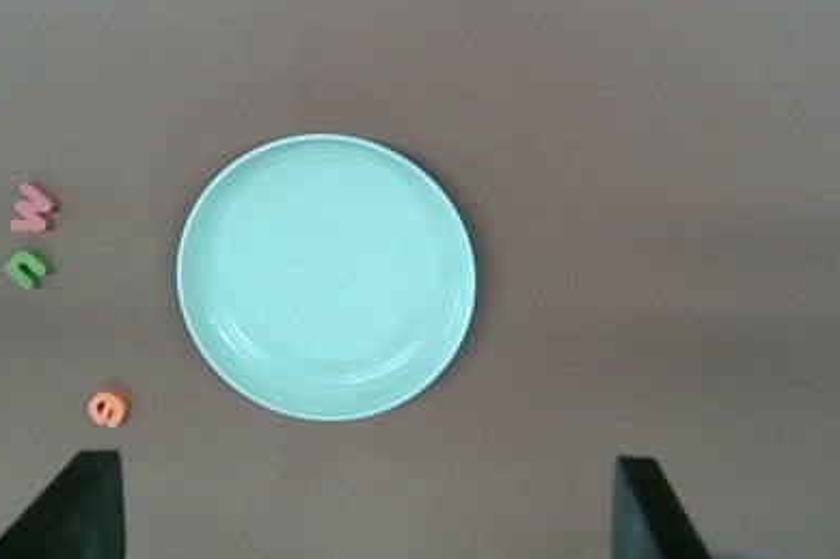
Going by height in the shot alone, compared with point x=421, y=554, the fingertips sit higher.
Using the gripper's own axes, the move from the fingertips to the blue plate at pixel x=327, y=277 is 2.2 inches left, 2.4 inches down and 16.1 inches forward.
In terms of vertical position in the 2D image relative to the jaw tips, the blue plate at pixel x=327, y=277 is further up.
